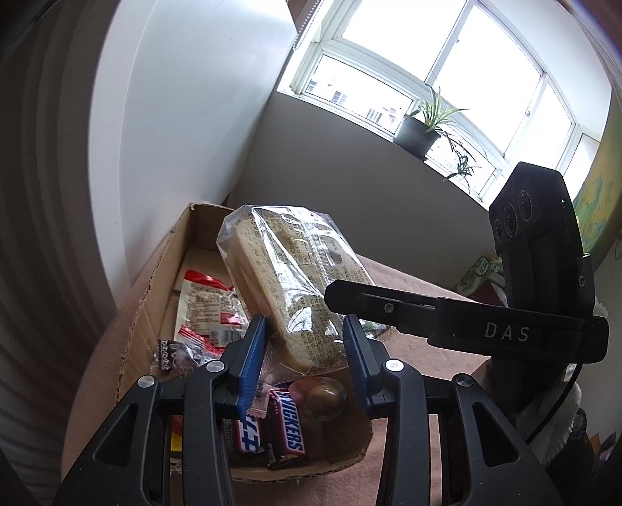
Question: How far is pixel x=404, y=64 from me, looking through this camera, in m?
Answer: 1.009

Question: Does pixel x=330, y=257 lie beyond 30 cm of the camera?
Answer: Nope.

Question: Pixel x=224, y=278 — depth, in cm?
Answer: 26.2

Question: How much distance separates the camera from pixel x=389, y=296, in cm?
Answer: 11.0

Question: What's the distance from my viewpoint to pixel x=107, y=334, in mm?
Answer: 157

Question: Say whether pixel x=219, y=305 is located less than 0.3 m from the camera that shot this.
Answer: Yep.

